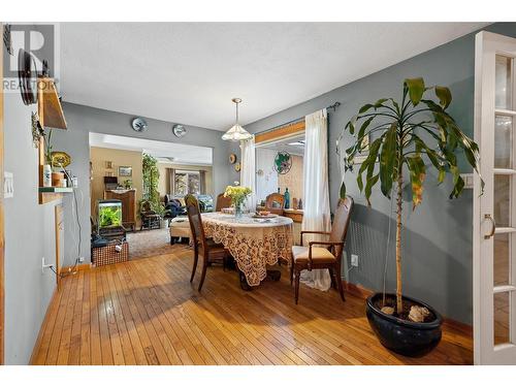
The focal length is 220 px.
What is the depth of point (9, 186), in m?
1.013
